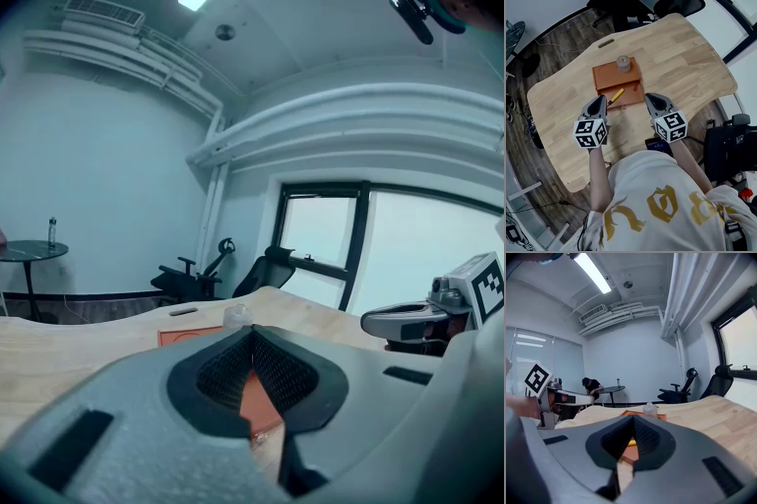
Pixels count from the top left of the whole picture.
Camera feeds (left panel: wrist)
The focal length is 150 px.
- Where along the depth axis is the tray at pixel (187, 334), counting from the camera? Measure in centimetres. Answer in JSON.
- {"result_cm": 30.0}
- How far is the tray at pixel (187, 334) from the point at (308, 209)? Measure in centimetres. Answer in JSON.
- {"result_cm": 160.2}
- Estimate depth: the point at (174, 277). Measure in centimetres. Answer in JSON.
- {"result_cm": 131.8}
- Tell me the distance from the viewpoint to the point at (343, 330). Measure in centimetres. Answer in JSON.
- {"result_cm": 55.5}
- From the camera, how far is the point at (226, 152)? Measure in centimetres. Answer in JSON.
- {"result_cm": 150.4}
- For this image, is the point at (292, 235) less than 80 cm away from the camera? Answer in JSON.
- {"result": false}
